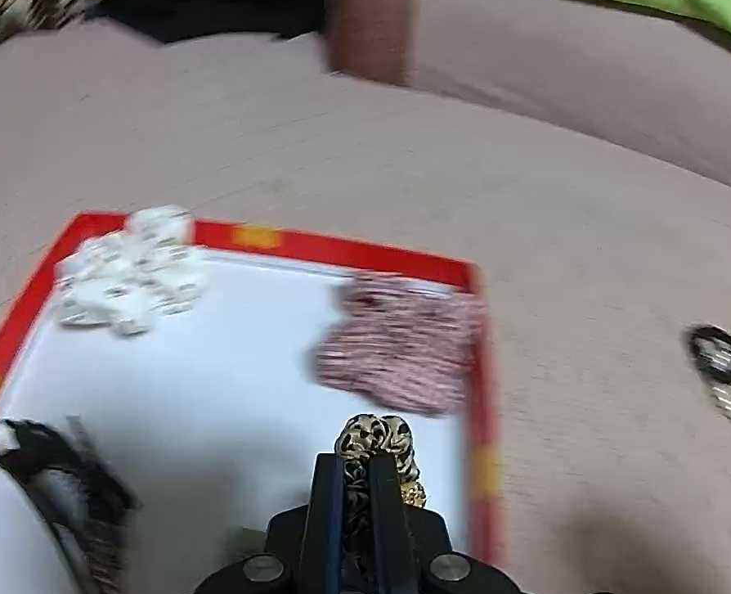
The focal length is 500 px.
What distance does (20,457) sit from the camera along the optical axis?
17.5 cm

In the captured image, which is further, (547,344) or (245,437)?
(547,344)

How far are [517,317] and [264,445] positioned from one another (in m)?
0.184

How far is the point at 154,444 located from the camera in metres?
0.221

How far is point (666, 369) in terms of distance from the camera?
12.22 inches

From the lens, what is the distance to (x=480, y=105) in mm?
541

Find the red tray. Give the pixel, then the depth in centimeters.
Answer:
(484, 364), 25.8 centimeters

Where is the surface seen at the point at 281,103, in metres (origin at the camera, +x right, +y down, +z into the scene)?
(-0.082, -0.194, 0.470)

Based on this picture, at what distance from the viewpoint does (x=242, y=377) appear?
255mm

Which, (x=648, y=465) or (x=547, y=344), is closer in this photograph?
(x=648, y=465)

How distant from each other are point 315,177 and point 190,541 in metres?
0.285

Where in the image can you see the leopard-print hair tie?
(378, 438)

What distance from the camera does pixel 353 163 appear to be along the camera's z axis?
413 mm

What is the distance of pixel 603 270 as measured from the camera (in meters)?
0.367

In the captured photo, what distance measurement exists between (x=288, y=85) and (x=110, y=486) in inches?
17.30

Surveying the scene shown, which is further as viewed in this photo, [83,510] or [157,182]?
[157,182]

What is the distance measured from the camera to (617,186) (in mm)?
456

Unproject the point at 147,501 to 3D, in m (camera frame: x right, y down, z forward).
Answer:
(-0.101, 0.092, 0.202)

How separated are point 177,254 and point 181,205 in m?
0.099
